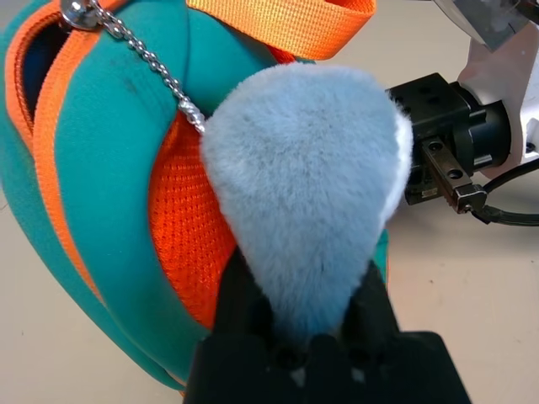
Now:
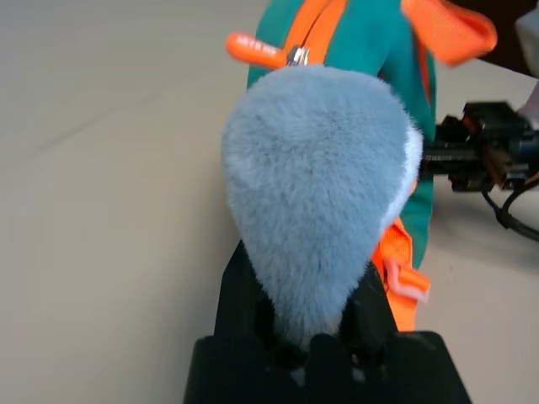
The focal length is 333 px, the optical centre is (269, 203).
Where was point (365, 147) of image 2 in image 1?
moved
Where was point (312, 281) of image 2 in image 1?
moved
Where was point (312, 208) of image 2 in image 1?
moved
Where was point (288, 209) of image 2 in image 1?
moved
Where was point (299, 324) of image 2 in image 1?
moved
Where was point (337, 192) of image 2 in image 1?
moved
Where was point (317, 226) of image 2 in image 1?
moved
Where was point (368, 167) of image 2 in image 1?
moved
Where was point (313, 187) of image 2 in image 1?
moved
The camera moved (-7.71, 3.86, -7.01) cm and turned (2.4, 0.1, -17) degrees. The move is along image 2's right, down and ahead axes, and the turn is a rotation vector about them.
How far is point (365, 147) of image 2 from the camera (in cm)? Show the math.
Match in image 1: it moved, so can't triangulate
Depth by eye ≈ 7.3 cm
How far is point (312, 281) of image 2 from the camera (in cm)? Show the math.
Match in image 1: it moved, so can't triangulate
Depth by eye ≈ 7.3 cm
